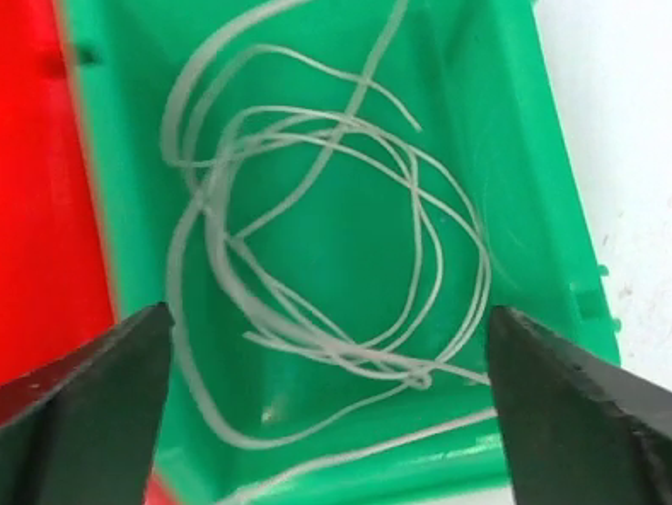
distance between the surface at (590,173) and the surface at (239,142):
12.9 cm
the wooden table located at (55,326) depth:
no wooden table visible
far object the surface at (330,197) vs the surface at (139,87):
the surface at (330,197)
green bin position in the image:
(514,140)
